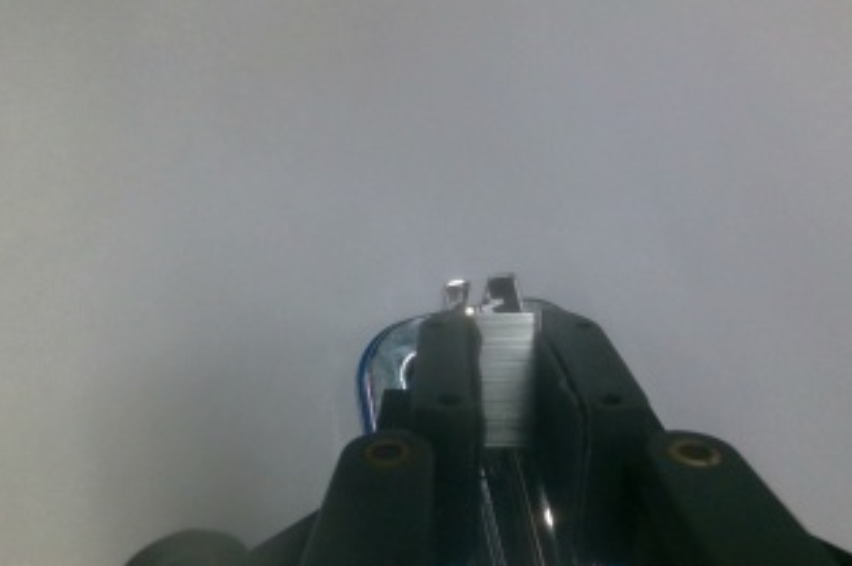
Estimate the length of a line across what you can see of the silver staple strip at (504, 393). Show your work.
Physical size: about 2.2 cm
Edge pixels: (504, 314), (504, 447)
Size in the image = 447 - 314 = 133 px
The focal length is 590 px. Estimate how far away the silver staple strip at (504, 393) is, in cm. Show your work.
Depth = focal length * physical size / size in the image = 590 * 2.2 / 133 = 9.8 cm
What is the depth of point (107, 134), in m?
0.176
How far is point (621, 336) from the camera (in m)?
0.156
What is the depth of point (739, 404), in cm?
15.0
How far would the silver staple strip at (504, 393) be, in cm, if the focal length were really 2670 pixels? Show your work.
Depth = focal length * physical size / size in the image = 2670 * 2.2 / 133 = 44.2 cm
